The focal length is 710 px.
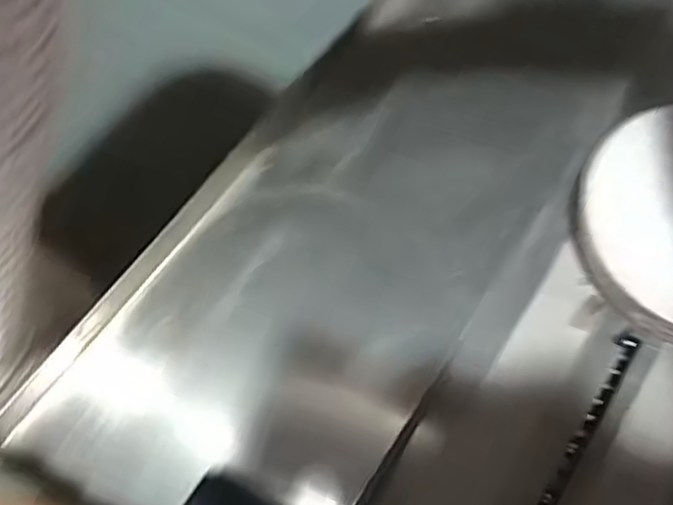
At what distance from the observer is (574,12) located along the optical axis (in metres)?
0.579

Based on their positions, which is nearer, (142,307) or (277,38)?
(142,307)

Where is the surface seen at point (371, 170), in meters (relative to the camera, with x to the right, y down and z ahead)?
(0.026, -0.062, 0.526)

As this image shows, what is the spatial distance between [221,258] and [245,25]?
0.479 meters

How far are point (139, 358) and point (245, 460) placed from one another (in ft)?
0.322

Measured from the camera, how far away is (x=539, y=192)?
0.507 m

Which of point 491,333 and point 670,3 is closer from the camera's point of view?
point 491,333

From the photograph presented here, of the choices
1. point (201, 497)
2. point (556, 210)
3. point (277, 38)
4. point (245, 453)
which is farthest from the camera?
point (277, 38)

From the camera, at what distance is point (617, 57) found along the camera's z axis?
57.7 cm

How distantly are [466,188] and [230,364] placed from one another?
0.677 feet

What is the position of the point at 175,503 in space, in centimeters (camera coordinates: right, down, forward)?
(-9.5, 15.0, 44.7)

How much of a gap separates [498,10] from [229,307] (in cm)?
33.3

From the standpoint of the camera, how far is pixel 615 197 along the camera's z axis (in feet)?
1.619

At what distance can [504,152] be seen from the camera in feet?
1.698

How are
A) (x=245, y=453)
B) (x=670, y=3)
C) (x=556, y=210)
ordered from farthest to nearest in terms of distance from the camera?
(x=670, y=3) → (x=556, y=210) → (x=245, y=453)

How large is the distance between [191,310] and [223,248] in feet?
0.163

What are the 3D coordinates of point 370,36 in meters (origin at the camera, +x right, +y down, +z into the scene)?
(0.029, -0.183, 0.591)

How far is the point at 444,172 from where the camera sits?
1.706ft

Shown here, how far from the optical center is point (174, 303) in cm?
50.3

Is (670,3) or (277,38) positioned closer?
(670,3)

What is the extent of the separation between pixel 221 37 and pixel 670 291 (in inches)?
25.39

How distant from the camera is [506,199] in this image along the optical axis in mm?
510

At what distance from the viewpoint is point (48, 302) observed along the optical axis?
48.1 cm
